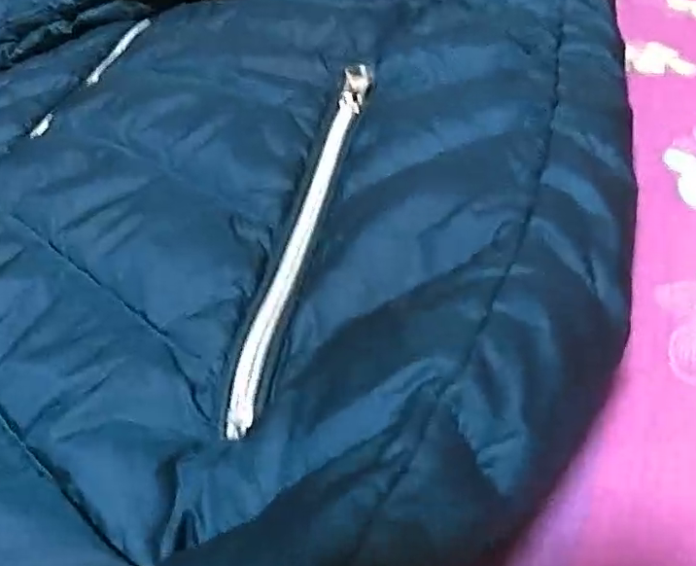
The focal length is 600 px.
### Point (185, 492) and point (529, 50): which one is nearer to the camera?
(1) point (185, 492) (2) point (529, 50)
(1)

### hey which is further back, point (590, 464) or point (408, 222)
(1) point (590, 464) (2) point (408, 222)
(2)

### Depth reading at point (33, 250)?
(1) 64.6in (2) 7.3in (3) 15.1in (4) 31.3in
(2)

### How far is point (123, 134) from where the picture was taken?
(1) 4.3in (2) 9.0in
(2)

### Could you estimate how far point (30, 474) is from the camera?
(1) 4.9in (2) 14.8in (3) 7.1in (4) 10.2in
(1)

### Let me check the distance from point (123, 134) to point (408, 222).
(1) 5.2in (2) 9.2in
(1)

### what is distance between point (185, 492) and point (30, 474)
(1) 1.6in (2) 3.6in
(1)

